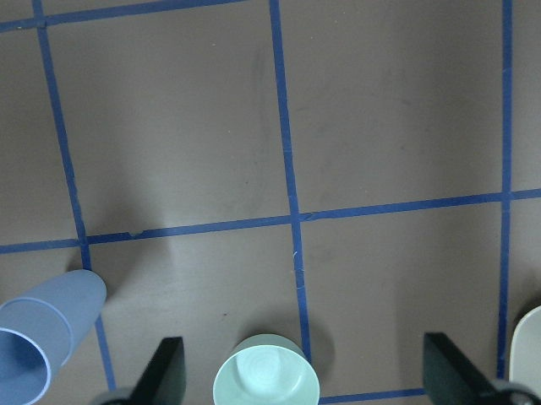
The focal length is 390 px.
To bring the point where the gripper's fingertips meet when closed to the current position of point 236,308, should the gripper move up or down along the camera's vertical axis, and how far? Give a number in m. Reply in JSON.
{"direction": "down", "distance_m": 0.070}

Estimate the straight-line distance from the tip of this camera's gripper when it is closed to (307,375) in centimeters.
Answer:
34.3

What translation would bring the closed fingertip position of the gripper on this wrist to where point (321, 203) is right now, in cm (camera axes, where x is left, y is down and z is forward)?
(-4.1, -5.6, 28.0)

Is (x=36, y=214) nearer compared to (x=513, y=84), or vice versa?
(x=513, y=84)

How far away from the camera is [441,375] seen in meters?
0.130

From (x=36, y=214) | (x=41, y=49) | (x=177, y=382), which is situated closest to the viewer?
(x=177, y=382)

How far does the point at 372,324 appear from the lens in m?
0.469

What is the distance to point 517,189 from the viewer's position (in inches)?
17.15

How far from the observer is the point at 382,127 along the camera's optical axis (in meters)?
0.422

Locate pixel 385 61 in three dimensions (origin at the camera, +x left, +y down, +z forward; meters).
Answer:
(-0.115, -0.146, 0.409)

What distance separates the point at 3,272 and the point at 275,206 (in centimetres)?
33.0

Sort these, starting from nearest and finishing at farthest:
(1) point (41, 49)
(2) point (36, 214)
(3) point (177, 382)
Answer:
(3) point (177, 382) < (1) point (41, 49) < (2) point (36, 214)

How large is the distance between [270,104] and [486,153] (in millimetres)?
242

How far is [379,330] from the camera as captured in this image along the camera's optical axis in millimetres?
471

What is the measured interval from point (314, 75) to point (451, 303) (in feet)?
1.014

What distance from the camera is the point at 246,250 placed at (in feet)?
1.480

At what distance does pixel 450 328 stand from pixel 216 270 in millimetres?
289

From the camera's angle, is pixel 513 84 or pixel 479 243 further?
pixel 479 243

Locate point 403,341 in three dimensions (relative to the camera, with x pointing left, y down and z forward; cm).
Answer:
(-15.5, 17.2, 47.3)

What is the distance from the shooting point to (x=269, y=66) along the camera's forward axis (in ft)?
1.346

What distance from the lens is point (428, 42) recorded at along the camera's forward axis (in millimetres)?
405

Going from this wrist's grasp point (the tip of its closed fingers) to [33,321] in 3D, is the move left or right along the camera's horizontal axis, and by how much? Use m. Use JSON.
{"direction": "left", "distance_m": 0.219}

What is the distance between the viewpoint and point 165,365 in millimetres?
123

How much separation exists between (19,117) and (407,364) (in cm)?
53.2

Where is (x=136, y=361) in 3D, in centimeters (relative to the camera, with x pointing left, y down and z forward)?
(17.1, 20.0, 48.1)

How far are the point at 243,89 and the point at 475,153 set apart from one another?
0.263 m

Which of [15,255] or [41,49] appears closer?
[41,49]
